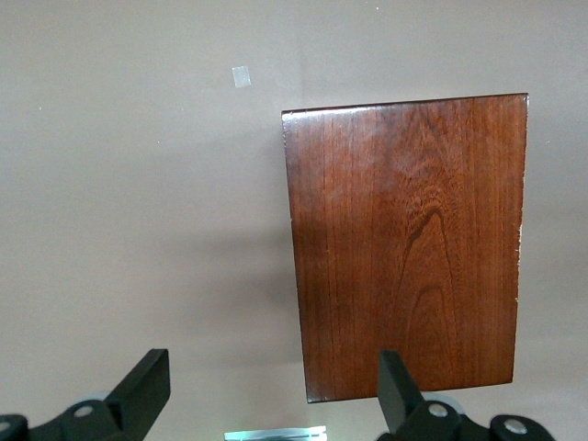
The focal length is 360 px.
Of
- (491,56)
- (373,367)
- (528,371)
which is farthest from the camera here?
(528,371)

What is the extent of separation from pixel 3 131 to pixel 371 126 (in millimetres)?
569

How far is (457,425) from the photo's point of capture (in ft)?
0.32

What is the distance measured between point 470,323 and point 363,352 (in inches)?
5.17

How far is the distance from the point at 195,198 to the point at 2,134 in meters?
0.31

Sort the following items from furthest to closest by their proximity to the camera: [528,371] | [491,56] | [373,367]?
[528,371] → [491,56] → [373,367]

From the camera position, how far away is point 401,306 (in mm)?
409

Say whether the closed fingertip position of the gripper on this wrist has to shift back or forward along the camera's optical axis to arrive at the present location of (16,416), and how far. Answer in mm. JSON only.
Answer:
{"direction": "back", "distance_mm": 62}

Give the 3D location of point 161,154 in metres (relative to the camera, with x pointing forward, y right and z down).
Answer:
(0.568, -0.217, -0.112)

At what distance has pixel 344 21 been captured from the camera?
538 millimetres

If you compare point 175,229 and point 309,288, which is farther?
point 175,229

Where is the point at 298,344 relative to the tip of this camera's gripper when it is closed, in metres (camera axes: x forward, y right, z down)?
(0.480, 0.013, 0.154)

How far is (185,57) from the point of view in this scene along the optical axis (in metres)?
0.54

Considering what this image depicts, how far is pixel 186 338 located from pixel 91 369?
186 millimetres

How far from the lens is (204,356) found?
64.3 cm

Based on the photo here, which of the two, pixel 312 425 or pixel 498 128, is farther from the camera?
pixel 312 425

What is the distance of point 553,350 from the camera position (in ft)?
2.18

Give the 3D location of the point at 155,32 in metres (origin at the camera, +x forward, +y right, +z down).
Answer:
(0.531, -0.212, -0.289)

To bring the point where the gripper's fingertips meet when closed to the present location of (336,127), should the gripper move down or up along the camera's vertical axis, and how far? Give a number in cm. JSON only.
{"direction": "up", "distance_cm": 16.2}

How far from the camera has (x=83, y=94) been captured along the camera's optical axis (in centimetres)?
54.5

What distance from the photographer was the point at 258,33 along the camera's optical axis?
537mm

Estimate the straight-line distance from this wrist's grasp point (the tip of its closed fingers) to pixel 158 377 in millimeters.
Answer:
51

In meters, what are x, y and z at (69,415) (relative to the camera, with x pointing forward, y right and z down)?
(0.103, -0.066, 0.056)

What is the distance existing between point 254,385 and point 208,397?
0.293 feet

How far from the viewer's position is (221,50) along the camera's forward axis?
21.23 inches

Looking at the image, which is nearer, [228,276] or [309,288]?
[309,288]

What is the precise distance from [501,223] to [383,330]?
7.01 inches
